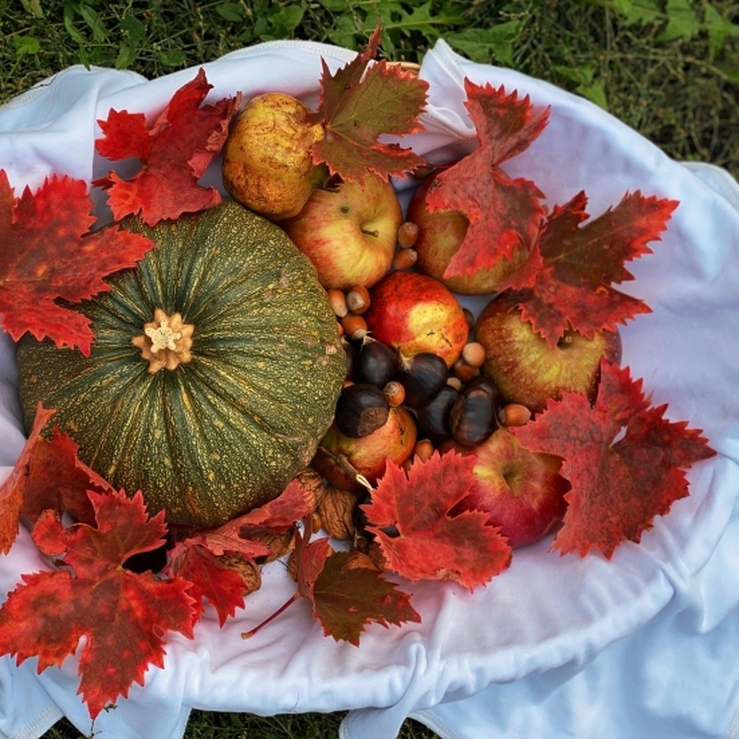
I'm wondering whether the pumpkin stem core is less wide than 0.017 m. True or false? false
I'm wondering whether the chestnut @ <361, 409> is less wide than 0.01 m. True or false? false
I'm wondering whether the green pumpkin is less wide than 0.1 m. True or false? false
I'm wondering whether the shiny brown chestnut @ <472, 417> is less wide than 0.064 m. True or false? true
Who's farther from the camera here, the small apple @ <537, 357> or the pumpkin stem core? small apple
